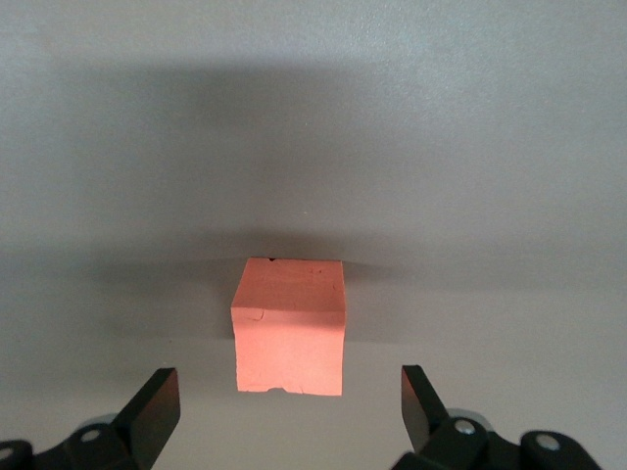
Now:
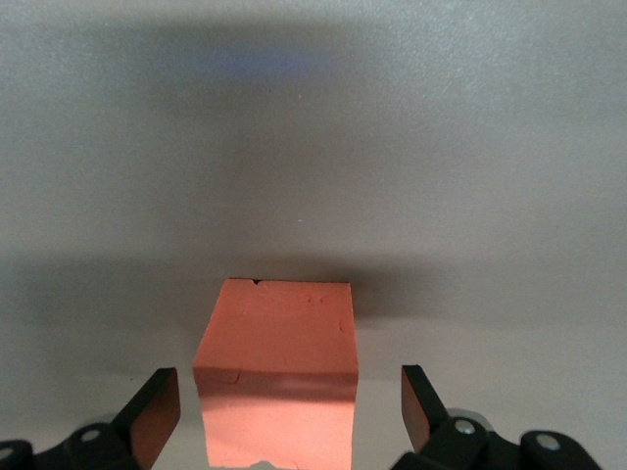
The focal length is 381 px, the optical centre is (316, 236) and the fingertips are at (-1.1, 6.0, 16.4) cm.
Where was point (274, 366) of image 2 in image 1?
[287, 308]
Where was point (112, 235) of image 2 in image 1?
[158, 224]
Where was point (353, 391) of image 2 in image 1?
[343, 326]
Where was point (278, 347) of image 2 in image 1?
[290, 298]
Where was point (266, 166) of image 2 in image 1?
[279, 170]
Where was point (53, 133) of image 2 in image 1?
[108, 145]
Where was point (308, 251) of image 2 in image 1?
[311, 235]
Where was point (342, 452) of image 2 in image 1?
[335, 377]
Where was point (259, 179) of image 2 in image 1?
[273, 180]
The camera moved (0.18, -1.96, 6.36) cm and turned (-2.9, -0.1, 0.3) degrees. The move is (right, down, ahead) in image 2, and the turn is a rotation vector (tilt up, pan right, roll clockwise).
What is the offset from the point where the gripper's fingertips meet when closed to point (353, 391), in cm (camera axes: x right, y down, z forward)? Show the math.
Match in image 1: (343, 326)
Lens distortion: small
With the camera's turn undone = (343, 326) rotated by (2.9, 0.1, -0.3) degrees = (344, 306)
Shift in y = 306 - 391 = -85 px
Pixels from centre = 306 - 236 = 70 px
Depth = (focal length * move down - pixels from centre * move ahead) / shift = (381 * (-1.96) - 70 * 6.36) / (-85) = (-746.76 - 445.2) / (-85) = -1191.96 / (-85) = 14.0 cm
Right of the camera = (x - centre x) * depth / focal length = (353 - 316) * 14.0 / 381 = 1.4 cm
Down from the camera = (y - centre y) * depth / focal length = (391 - 236) * 14.0 / 381 = 5.7 cm
From the fingertips = (right, down, depth) - fingertips = (1.4, 5.7, 14.0) - (-1.1, 6.0, 16.4) = (2.5, -0.3, -2.4) cm
If I closed now, would that point be between the fingertips? maybe
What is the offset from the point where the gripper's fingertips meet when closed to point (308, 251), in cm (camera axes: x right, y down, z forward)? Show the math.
Match in image 1: (311, 235)
Lens distortion: small
With the camera's turn undone = (311, 235) rotated by (2.9, 0.1, -0.3) degrees = (312, 216)
Shift in y = 216 - 251 = -35 px
Pixels from centre = 216 - 236 = -20 px
Depth = (focal length * move down - pixels from centre * move ahead) / shift = (381 * (-1.96) - (-20) * 6.36) / (-35) = (-746.76 - (-127.2)) / (-35) = -619.56 / (-35) = 17.7 cm
Right of the camera = (x - centre x) * depth / focal length = (308 - 316) * 17.7 / 381 = -0.4 cm
Down from the camera = (y - centre y) * depth / focal length = (251 - 236) * 17.7 / 381 = 0.7 cm
From the fingertips = (right, down, depth) - fingertips = (-0.4, 0.7, 17.7) - (-1.1, 6.0, 16.4) = (0.7, -5.3, 1.3) cm
If I closed now, would that point be between the fingertips? no
